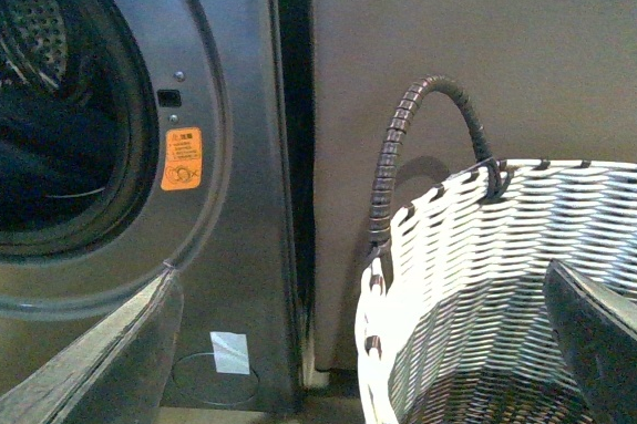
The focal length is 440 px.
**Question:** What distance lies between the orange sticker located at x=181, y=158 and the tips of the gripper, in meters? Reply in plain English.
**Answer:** The orange sticker located at x=181, y=158 lies roughly 0.309 m from the fingertips.

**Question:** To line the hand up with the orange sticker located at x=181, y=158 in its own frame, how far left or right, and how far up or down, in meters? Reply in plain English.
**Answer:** To line the gripper up with the orange sticker located at x=181, y=158 in its own frame, it should move 0.125 m left and 0.108 m down.

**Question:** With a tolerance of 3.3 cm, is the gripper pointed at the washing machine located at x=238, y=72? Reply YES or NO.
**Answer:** NO

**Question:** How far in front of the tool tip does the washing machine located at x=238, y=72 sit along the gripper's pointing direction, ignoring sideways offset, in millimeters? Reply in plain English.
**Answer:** Looking down the gripper's axis, the fingertips are behind the washing machine located at x=238, y=72 by 255 mm.

